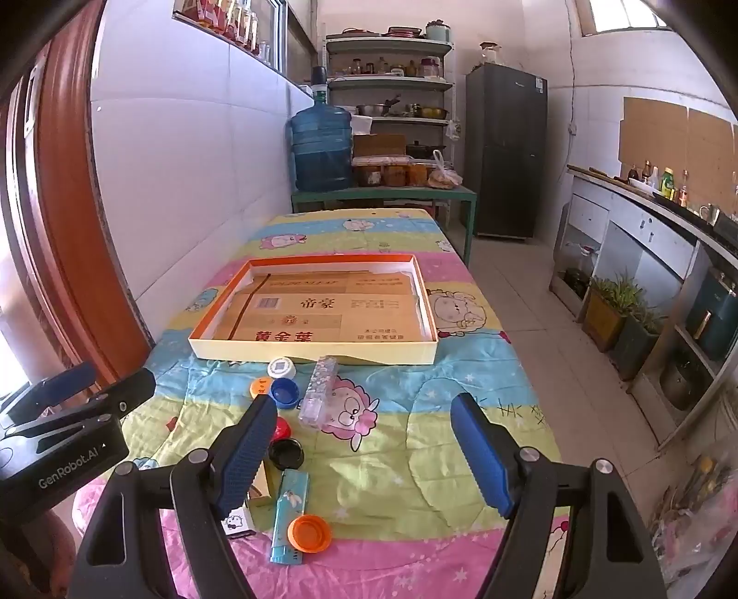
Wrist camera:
distance camera the blue cap at 285,393
Tell me briefly.
Answer: Approximately 10.5 inches.
Hey, which is nearer the camera, the small orange cap at 261,386 or the black cap at 286,453? Answer in a sentence.
Answer: The black cap is in front.
Tell me the distance between the blue cap at 285,393 and the small orange cap at 261,386. Tell me briefly.
Answer: Just about 1.2 inches.
Find the distance between the white cap at 281,367 and the camera. Tell me briefly.
Answer: Looks like 11.6 inches.
